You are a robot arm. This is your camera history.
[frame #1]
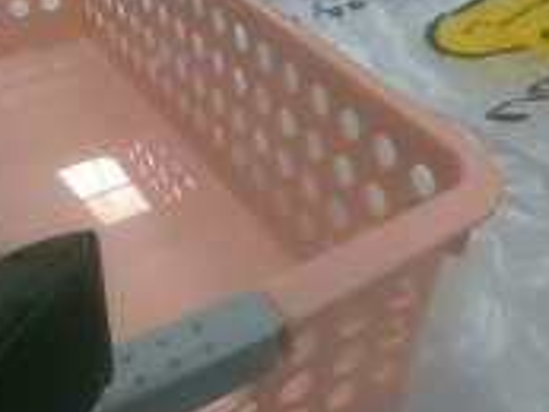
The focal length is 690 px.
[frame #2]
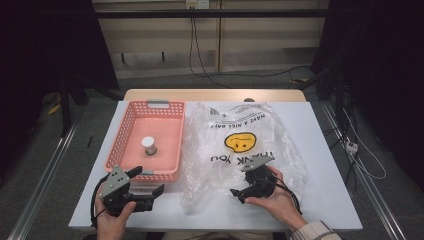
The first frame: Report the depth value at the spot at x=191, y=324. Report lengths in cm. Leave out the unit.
11.6
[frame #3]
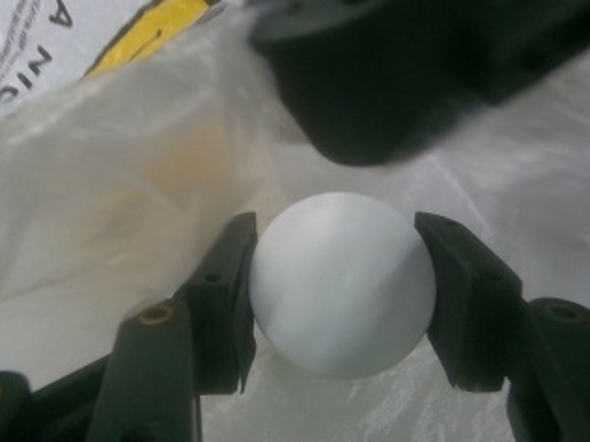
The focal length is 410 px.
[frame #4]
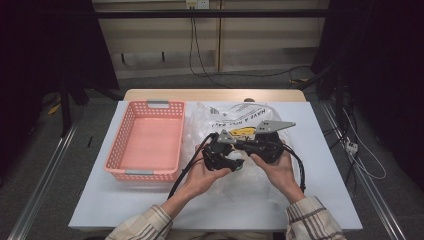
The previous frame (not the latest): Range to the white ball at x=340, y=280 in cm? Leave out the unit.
7.2
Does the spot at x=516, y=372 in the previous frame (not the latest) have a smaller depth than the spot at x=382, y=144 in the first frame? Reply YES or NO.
YES.
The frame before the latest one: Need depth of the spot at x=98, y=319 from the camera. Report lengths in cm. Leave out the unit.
15.3
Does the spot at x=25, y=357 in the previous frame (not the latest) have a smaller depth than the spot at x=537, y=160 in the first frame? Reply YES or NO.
YES.
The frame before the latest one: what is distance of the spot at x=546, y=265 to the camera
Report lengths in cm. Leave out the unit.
18.8
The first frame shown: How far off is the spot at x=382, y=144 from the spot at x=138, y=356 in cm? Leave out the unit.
9.4
